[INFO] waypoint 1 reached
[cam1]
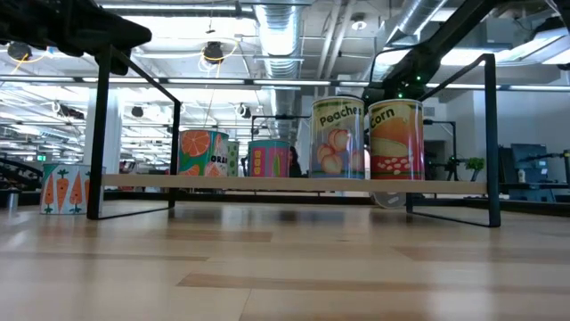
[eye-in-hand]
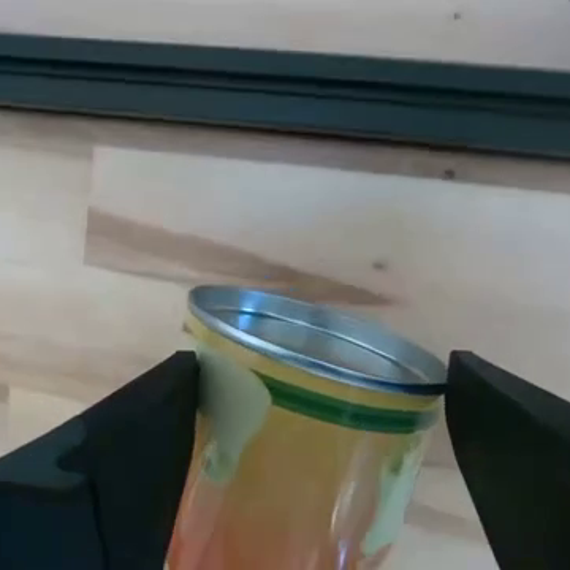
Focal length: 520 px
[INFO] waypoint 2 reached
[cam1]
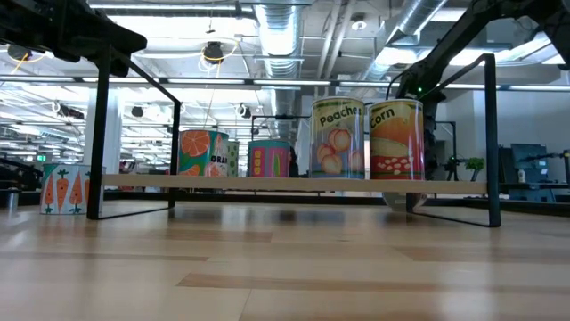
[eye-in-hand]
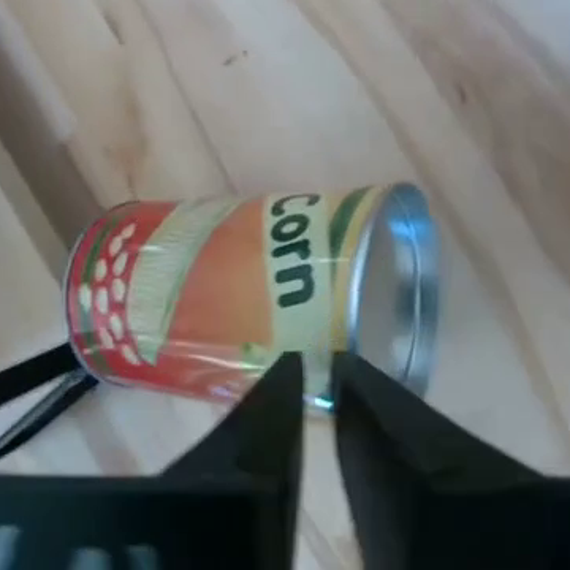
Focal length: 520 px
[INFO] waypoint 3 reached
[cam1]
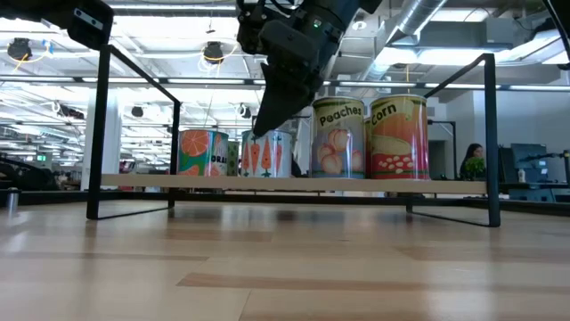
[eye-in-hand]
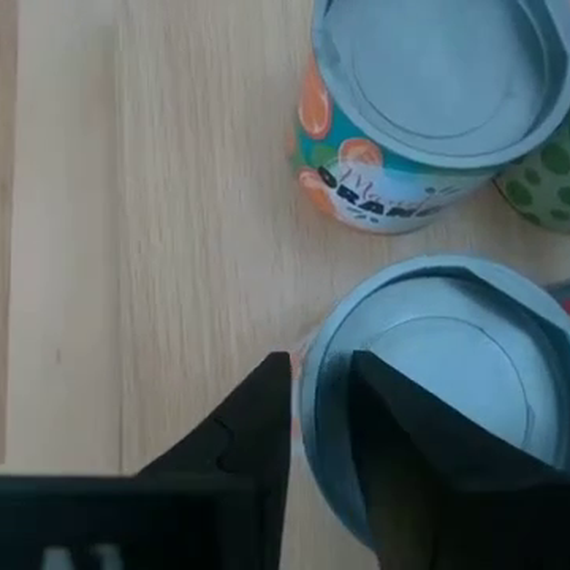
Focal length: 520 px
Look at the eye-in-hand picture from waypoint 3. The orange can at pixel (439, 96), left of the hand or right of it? right
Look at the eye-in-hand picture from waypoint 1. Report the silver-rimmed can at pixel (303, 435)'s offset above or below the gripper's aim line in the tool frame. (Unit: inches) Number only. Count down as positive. 0.2
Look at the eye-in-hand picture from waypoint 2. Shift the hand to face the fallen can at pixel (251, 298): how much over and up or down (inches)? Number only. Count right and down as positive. (-0.6, -0.5)
